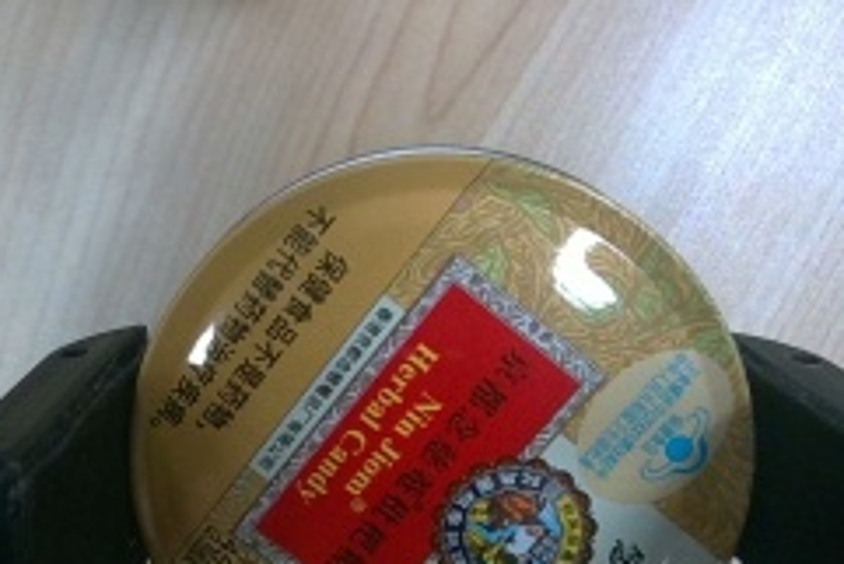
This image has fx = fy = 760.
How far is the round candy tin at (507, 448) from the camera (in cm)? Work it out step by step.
Real size ≈ 6.7 cm
Edges: (138, 448), (751, 448)
Size in the image = 751 - 138 = 613 px
Distance = focal length · real size / size in the image = 760 · 6.7 / 613 = 8.3 cm
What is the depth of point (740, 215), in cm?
14.8
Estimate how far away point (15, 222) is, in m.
0.159
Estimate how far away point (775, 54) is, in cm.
14.4
